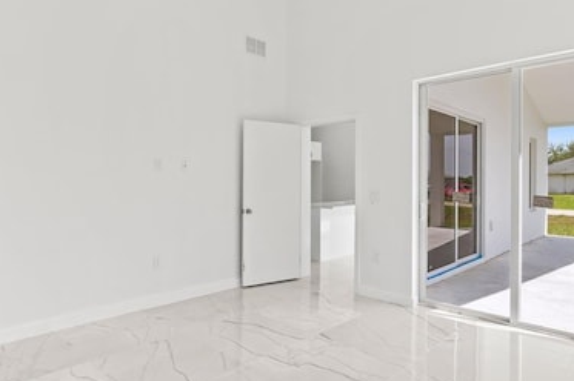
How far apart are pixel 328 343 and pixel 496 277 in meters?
1.92

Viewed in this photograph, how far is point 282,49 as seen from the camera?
5703 millimetres

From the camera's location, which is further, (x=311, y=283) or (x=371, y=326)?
(x=311, y=283)

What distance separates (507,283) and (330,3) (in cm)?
352

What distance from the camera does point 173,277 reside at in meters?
4.60

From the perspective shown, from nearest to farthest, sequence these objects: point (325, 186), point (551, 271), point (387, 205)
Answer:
1. point (551, 271)
2. point (387, 205)
3. point (325, 186)

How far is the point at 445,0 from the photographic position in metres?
4.29

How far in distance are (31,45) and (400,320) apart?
4.01 metres

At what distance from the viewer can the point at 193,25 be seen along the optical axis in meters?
4.73

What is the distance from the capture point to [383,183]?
15.7ft

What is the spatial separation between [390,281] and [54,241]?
3.28m

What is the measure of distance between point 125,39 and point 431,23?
294 centimetres

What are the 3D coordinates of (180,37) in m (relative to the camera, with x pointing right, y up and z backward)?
(-1.12, 1.61, -4.62)

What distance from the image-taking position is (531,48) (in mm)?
3790

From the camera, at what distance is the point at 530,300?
403 cm

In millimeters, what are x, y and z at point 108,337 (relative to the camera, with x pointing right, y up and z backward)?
(-1476, -1210, -3598)

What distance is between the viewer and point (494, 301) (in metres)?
4.34

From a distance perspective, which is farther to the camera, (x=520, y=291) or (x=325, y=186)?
(x=325, y=186)

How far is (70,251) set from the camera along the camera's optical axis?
3.83 meters

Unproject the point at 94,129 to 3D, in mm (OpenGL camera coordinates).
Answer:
(-1755, 552, -3950)

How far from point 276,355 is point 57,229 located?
7.02 ft

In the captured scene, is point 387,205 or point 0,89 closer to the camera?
point 0,89

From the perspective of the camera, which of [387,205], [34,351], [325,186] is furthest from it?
[325,186]
